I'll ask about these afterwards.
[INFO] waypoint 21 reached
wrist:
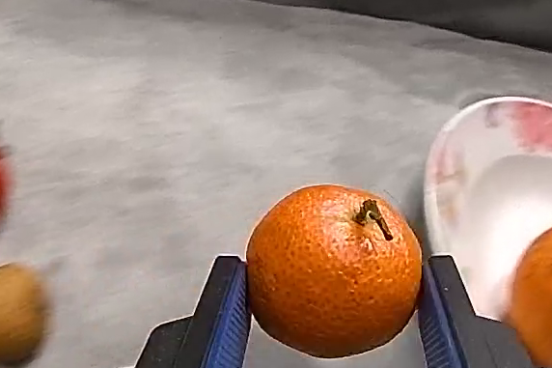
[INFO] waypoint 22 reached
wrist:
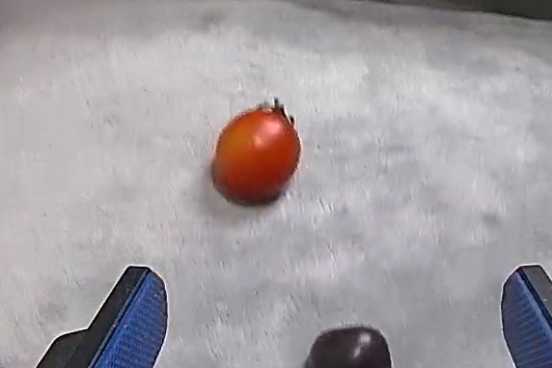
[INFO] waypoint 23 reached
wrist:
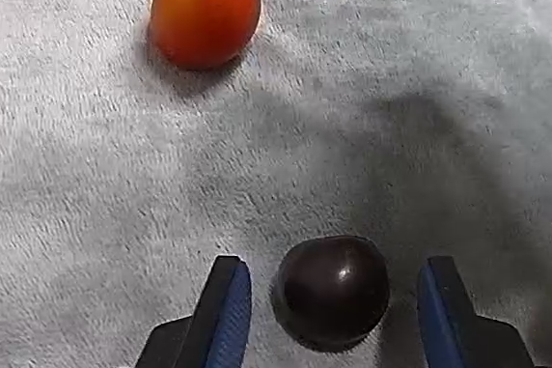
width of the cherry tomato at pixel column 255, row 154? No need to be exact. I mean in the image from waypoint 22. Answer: 4 cm
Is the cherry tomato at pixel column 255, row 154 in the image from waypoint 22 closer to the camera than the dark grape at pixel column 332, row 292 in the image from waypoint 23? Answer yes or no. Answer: no
